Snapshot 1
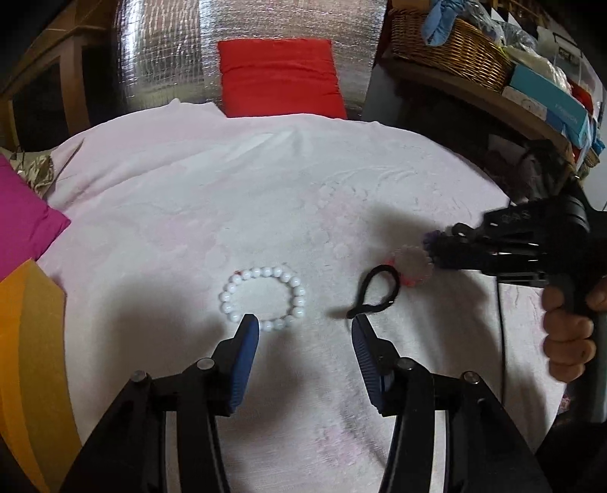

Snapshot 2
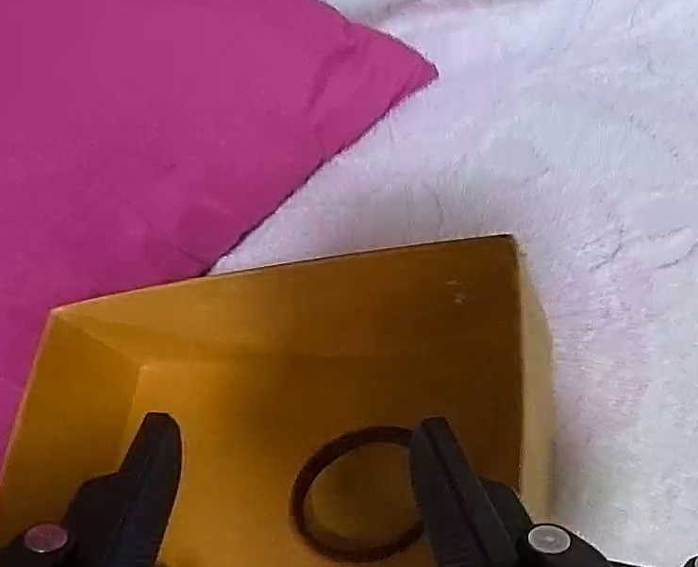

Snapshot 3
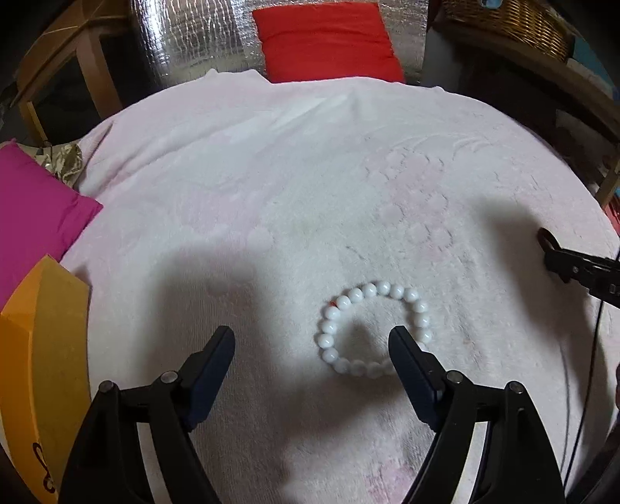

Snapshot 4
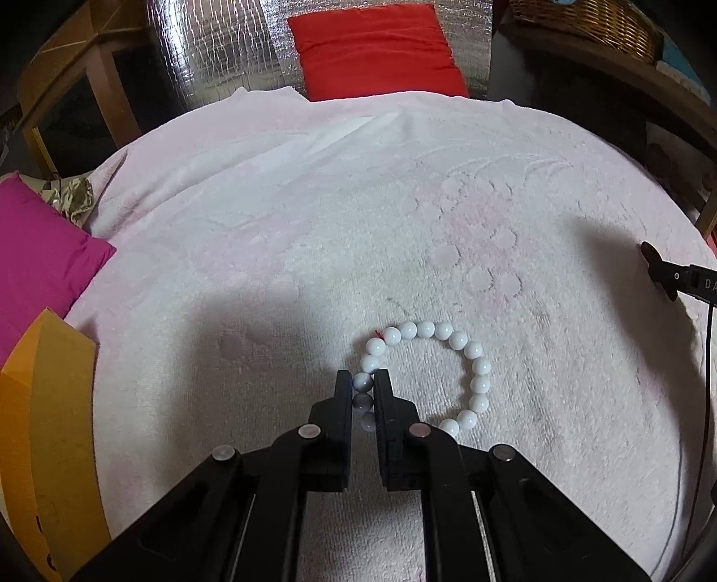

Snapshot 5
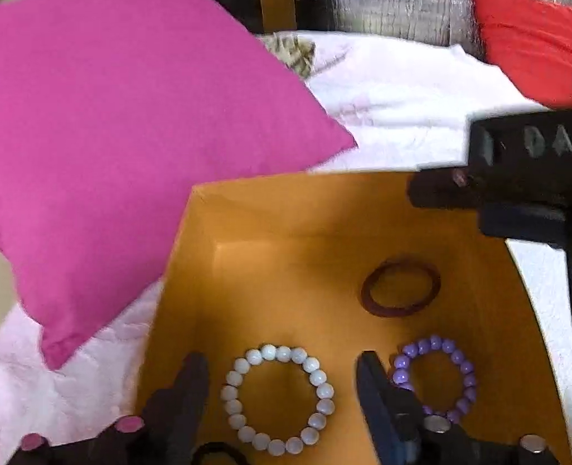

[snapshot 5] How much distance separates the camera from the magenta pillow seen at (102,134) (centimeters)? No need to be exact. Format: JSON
{"result_cm": 21}
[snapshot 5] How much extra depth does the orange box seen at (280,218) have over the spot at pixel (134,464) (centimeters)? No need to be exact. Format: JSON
{"result_cm": 20}
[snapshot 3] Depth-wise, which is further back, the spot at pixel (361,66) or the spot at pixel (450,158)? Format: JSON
{"result": "spot at pixel (361,66)"}
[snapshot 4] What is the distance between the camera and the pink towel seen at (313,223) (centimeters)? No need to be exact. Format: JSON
{"result_cm": 20}
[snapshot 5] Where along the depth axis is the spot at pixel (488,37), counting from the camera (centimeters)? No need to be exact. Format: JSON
{"result_cm": 63}
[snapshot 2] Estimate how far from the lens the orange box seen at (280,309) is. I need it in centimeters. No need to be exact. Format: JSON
{"result_cm": 20}
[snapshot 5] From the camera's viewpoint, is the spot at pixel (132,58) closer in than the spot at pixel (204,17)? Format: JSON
{"result": true}
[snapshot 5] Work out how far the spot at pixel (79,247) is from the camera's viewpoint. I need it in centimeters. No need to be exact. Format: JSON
{"result_cm": 20}
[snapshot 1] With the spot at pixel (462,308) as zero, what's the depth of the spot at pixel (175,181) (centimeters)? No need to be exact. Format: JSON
{"result_cm": 10}
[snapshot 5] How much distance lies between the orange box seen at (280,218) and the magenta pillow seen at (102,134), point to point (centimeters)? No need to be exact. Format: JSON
{"result_cm": 15}
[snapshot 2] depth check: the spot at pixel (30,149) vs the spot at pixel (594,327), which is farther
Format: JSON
{"result": "spot at pixel (30,149)"}
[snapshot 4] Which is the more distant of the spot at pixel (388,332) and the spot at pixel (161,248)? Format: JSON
{"result": "spot at pixel (161,248)"}
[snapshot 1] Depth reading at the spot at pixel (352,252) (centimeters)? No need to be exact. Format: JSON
{"result_cm": 22}
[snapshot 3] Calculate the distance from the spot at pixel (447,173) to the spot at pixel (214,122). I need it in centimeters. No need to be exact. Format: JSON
{"result_cm": 34}
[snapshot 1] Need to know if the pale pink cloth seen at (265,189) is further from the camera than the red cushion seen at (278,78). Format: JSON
{"result": false}
